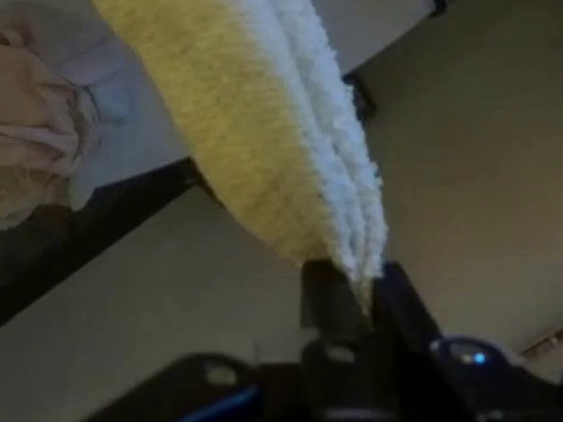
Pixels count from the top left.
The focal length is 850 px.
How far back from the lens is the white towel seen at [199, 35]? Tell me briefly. The white towel seen at [199, 35] sits about 0.5 feet away.
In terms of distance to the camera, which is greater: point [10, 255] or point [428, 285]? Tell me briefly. Probably point [10, 255].
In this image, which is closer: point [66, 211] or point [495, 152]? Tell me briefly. That's point [495, 152].
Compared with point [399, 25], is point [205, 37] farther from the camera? no
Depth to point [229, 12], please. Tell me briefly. Around 0.5 feet.
